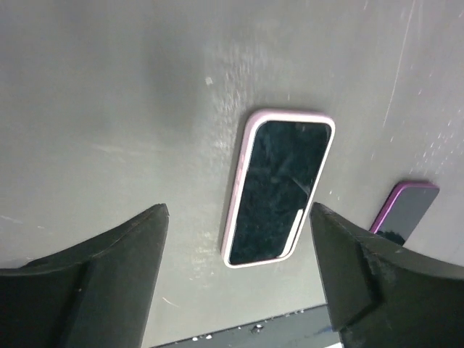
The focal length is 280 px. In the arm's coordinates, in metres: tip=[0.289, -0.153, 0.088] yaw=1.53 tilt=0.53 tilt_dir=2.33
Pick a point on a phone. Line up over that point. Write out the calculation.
Phone: pixel (286, 144)
Where the gripper would land: (200, 156)
Offset right in the image ~ 0.064 m
Offset up in the image ~ 0.004 m
Image right, in the arm's axes = (cos(yaw), sin(yaw)) = (cos(1.53), sin(1.53)) = (0.041, 0.999)
Image up, in the arm's axes = (-sin(yaw), cos(yaw)) = (-0.999, 0.041)
Move = offset right * image right + offset up * image up = 0.064 * (0.041, 0.999) + 0.004 * (-0.999, 0.041) = (-0.001, 0.064) m
Goal = tip + move = (0.289, -0.153) + (-0.001, 0.064) = (0.288, -0.089) m
Distance to move = sqrt((-0.001)**2 + 0.064**2) = 0.064 m
Lined up before moving (within 0.02 m)? 0.064 >= 0.02, so no
